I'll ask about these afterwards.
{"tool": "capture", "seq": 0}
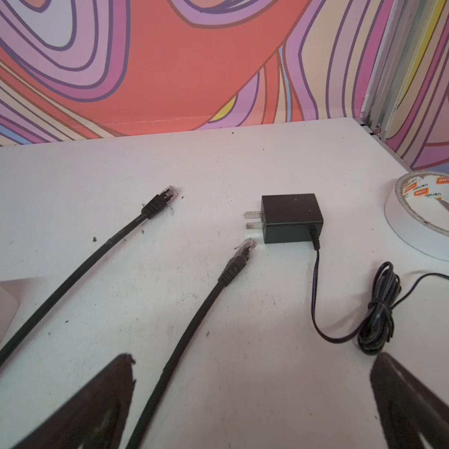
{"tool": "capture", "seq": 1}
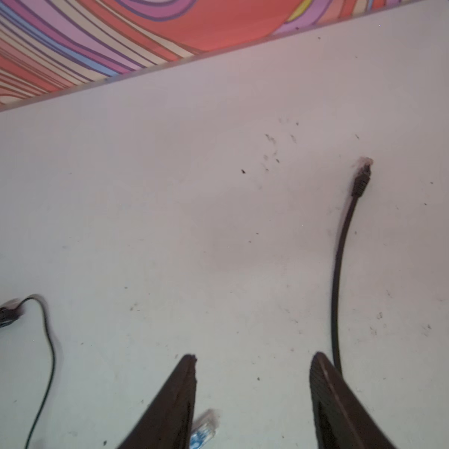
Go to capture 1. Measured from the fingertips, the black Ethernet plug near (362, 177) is 22.8 cm away.
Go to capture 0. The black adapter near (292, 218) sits 13.3 cm from the gripper's fingertips.
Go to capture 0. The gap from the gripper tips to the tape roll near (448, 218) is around 25.0 cm.
